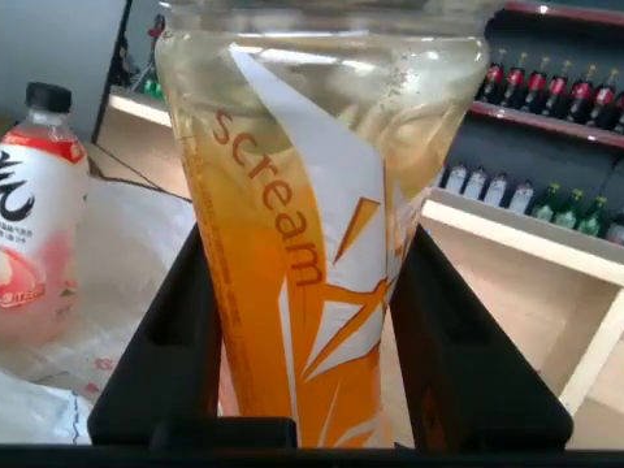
The image puts the bottle at <302, 195> at a depth of 73 mm.
Of the spot at <92, 189> and the spot at <260, 427>, the one sitting further away is the spot at <92, 189>.
From the lens, the spot at <532, 311> is about 546 mm away.
The depth of the spot at <117, 199> is 406 mm.
The depth of the spot at <109, 323> exceeds that of the spot at <187, 278> by 297 mm.
The 3D distance between the bottle at <302, 195> and the spot at <92, 189> comes to 381 mm.
The actual distance between the spot at <109, 323> and the spot at <532, 311> is close to 488 mm.
